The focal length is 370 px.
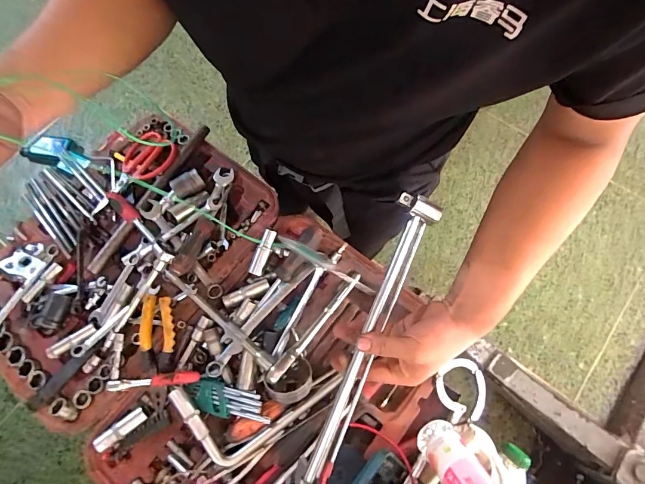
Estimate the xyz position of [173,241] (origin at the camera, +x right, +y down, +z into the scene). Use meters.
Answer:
(-0.254, -0.002, 0.629)

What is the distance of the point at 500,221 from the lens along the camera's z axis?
0.40 meters

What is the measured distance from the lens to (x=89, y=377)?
0.56 m

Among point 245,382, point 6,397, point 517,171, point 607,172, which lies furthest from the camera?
point 6,397

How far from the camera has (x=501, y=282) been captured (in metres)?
0.39

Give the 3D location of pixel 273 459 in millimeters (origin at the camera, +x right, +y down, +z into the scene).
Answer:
(-70, 311, 528)

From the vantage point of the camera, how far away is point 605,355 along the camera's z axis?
128.1 centimetres

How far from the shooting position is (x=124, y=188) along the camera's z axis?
2.163 ft

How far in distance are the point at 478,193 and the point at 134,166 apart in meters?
1.27

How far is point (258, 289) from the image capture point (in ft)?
1.97

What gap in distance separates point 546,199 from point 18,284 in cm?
79.9

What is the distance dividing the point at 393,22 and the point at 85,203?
644mm

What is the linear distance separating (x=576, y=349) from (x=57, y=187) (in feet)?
5.22

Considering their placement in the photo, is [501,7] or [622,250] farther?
[622,250]

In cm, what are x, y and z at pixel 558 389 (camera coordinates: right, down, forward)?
(80.4, 50.2, 126.0)

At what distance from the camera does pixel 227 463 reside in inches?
20.08

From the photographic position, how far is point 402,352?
391 millimetres

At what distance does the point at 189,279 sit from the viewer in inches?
23.97

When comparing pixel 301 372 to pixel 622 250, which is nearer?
pixel 301 372

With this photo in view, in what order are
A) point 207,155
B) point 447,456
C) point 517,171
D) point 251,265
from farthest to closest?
1. point 207,155
2. point 251,265
3. point 447,456
4. point 517,171

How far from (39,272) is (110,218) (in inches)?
5.64

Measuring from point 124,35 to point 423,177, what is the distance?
409 mm

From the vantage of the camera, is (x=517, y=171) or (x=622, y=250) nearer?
(x=517, y=171)
